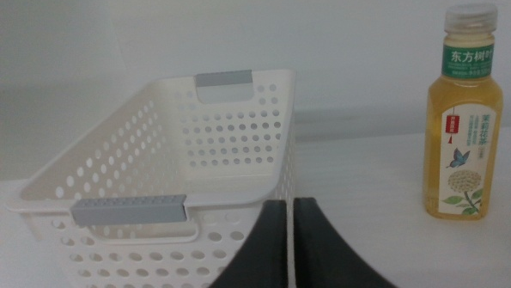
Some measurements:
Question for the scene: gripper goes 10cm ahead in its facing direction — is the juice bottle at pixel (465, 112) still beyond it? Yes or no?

Yes

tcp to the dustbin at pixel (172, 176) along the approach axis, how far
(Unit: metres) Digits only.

0.342

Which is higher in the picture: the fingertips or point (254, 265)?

The fingertips

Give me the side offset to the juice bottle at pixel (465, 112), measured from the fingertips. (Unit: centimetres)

16.2 right

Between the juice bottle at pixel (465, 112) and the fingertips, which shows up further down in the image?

The fingertips

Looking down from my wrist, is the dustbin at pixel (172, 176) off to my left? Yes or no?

Yes

